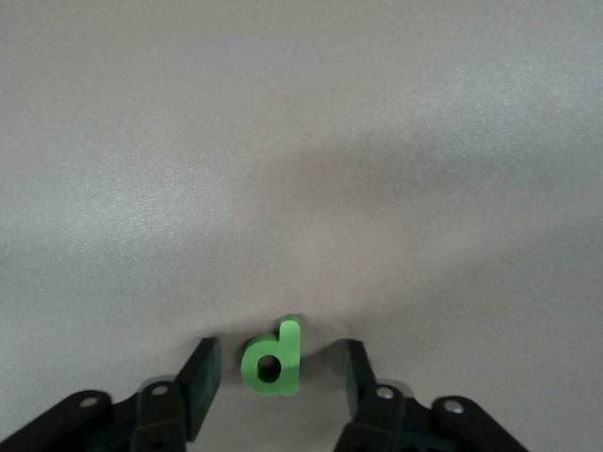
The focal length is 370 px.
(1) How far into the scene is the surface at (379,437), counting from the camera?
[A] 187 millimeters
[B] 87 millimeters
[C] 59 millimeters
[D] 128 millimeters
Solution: [B] 87 millimeters
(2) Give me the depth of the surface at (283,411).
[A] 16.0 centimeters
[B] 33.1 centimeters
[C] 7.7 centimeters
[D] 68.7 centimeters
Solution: [A] 16.0 centimeters
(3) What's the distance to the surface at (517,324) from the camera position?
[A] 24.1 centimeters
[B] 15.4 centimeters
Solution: [B] 15.4 centimeters
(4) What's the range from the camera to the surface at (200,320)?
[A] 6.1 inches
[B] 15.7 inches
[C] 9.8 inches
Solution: [A] 6.1 inches
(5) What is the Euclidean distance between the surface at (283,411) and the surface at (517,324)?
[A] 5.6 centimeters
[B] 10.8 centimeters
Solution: [B] 10.8 centimeters
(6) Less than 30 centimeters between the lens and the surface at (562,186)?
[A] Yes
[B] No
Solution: [A] Yes
